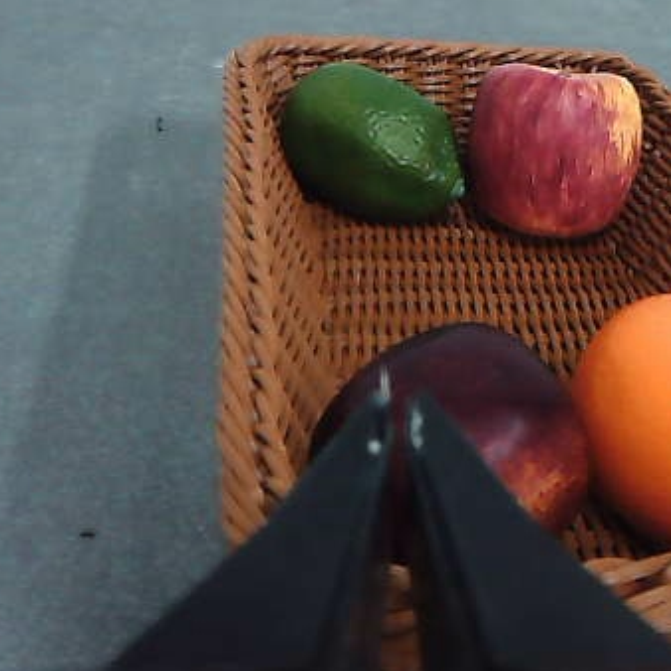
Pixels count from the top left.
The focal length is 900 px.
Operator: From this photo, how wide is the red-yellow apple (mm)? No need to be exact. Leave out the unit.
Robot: 67
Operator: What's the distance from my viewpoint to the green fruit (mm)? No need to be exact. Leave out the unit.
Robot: 349
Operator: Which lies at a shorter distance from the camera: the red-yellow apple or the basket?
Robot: basket
